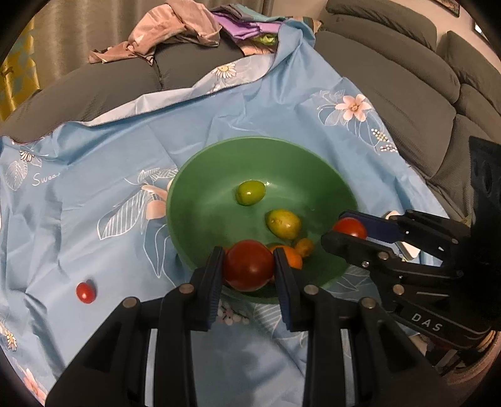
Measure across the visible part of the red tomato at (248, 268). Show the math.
Real size ≈ 3.1 cm
Edge pixels: (248, 239), (248, 291)
Apparent size = 291 − 239 = 52 px
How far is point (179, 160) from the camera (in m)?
0.31
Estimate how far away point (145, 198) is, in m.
0.23
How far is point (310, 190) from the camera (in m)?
0.27
